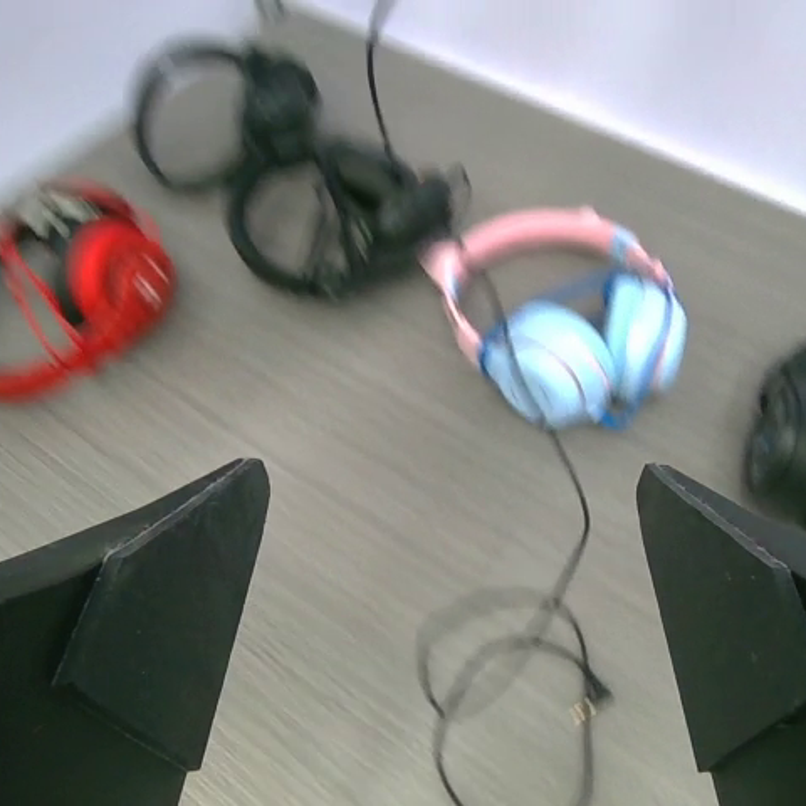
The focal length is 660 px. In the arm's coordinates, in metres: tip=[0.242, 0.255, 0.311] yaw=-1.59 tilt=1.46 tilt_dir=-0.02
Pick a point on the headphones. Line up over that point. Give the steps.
Headphones: pixel (586, 373)
Where the gripper would land: (462, 702)
Offset right in the image: about 0.084 m
Offset up in the image: about 0.195 m
Image right, in the arm's axes = (cos(yaw), sin(yaw)) = (cos(-1.59), sin(-1.59)) = (-0.019, -1.000)
Image up, in the arm's axes = (-sin(yaw), cos(yaw)) = (1.000, -0.019)
Move = offset right * image right + offset up * image up = 0.084 * (-0.019, -1.000) + 0.195 * (1.000, -0.019) = (0.193, -0.088) m
Target = tip + move = (0.242, 0.255) + (0.193, -0.088) = (0.435, 0.167) m
Distance to move = sqrt(0.193^2 + (-0.088)^2) = 0.212 m
Lined up before moving (within 0.02 m)? 0.212 >= 0.02, so no
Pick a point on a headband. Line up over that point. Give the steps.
Headband: pixel (452, 261)
Where the gripper would land: (462, 702)
Offset right in the image: about -0.009 m
Offset up in the image: about 0.329 m
Image right, in the arm's axes = (cos(yaw), sin(yaw)) = (cos(-1.59), sin(-1.59)) = (-0.019, -1.000)
Image up, in the arm's axes = (-sin(yaw), cos(yaw)) = (1.000, -0.019)
Move = offset right * image right + offset up * image up = -0.009 * (-0.019, -1.000) + 0.329 * (1.000, -0.019) = (0.329, 0.003) m
Target = tip + move = (0.242, 0.255) + (0.329, 0.003) = (0.571, 0.258) m
Distance to move = sqrt(0.329^2 + 0.003^2) = 0.329 m
Lined up before moving (within 0.02 m)? 0.329 >= 0.02, so no
